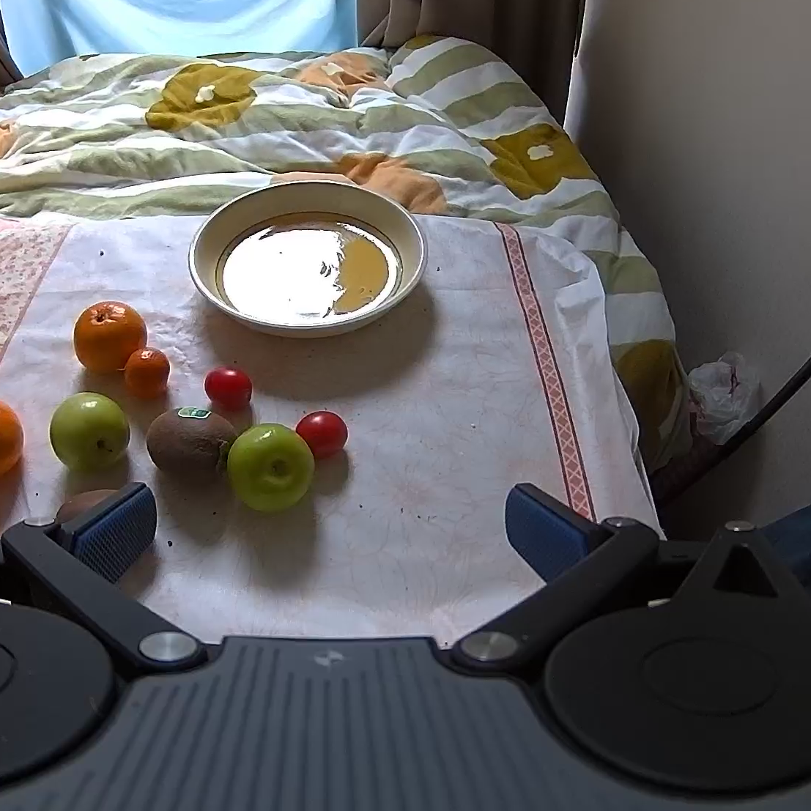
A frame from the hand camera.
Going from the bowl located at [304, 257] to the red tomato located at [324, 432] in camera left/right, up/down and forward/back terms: 1.8 centimetres right, 13.8 centimetres down and 13.8 centimetres back.
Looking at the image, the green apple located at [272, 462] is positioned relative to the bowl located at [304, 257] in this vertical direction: down.
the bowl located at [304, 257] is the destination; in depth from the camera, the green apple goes farther
